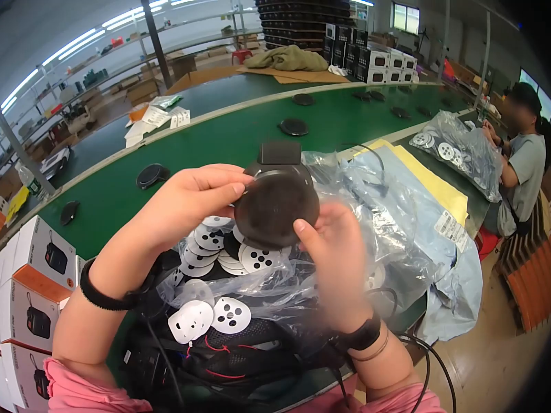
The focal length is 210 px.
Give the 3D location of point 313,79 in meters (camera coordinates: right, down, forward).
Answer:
(0.210, -0.644, 0.927)

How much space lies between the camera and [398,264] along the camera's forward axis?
0.932 ft

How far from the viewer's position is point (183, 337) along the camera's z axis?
244 mm

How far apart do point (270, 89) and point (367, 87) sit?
1.852ft

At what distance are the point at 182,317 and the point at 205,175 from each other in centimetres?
22.0

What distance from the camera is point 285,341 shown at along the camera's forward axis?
25.0 centimetres

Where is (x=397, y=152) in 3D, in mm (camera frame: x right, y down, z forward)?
(363, -158, 535)

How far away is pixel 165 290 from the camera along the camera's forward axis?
27.7 centimetres

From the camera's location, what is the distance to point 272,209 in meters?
0.219

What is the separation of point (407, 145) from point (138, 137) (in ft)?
3.199

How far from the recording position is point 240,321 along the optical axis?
0.827ft

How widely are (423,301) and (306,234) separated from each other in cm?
31.2

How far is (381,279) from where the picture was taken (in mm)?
324

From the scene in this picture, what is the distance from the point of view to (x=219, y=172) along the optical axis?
19.4cm

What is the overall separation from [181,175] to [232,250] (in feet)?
0.624

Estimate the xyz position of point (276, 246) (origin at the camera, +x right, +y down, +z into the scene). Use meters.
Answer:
(0.001, 0.045, 0.242)

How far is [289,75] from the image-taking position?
3.122 feet

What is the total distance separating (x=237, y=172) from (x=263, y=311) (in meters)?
0.194
